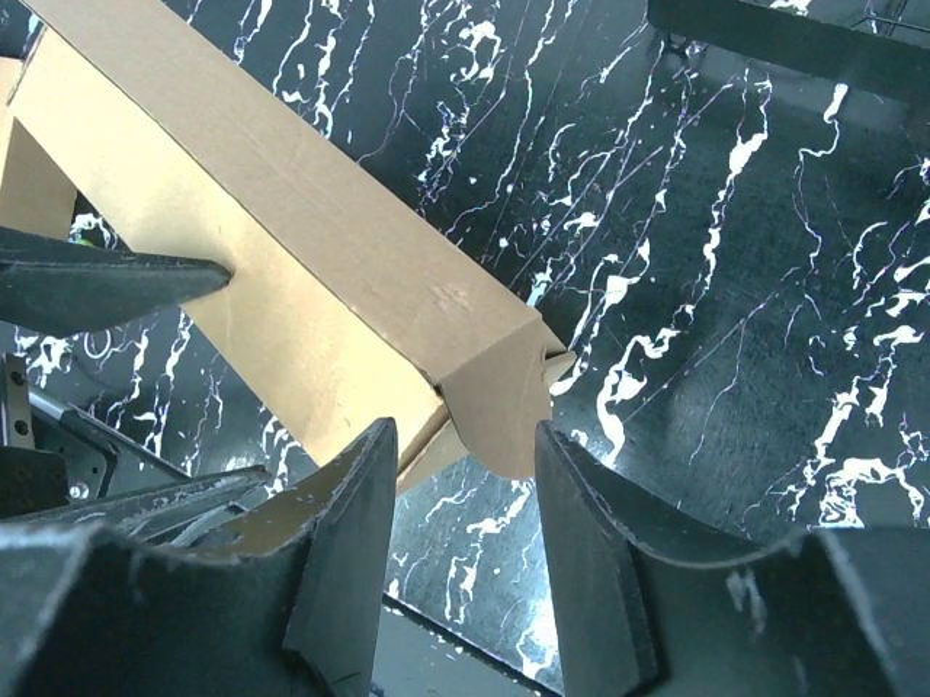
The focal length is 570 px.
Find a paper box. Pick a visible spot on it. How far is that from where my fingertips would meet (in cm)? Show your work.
Where the fingertips would meet: at (464, 429), depth ~ 14.9 cm
Paper box: at (353, 318), depth ~ 19.4 cm
Forward = object depth - fingertip depth = 19.4 - 14.9 = 4.5 cm
Right of the fingertips ~ -3.8 cm
Down from the fingertips ~ -3.2 cm
Total distance = sqrt(forward**2 + right**2 + down**2) = sqrt(4.5**2 + (-3.8)**2 + (-3.2)**2) = 6.7 cm
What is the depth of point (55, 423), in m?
0.48
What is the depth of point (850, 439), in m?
0.32
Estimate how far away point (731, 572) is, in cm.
4.3
